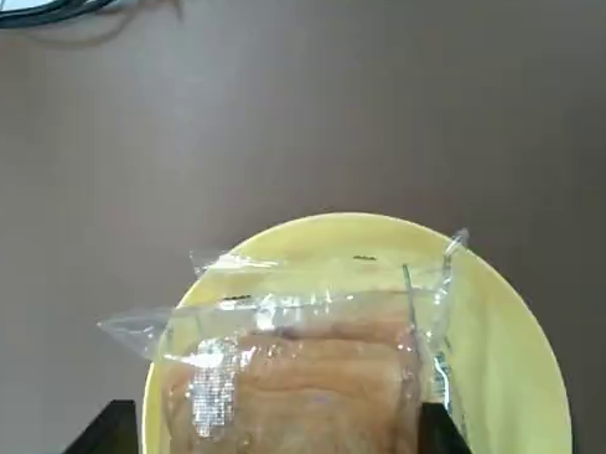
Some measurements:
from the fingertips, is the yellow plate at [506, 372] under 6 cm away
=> No
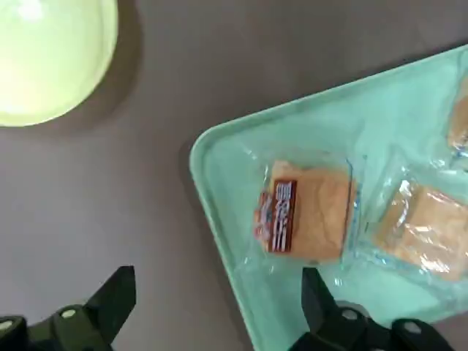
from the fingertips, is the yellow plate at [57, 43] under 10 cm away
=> No
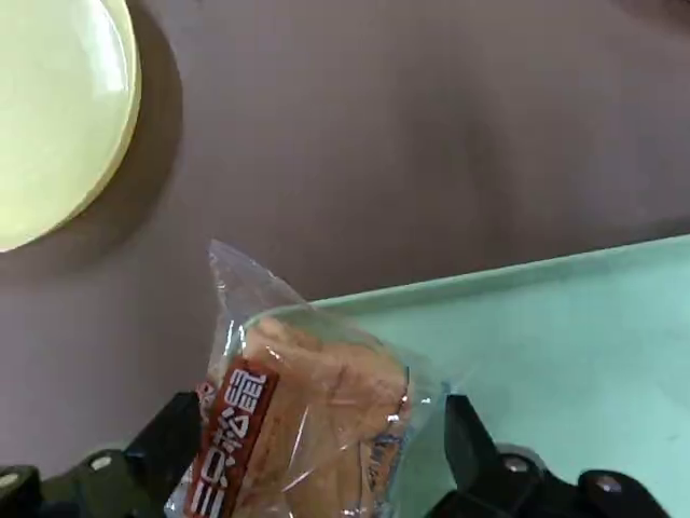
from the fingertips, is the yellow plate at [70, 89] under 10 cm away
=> No
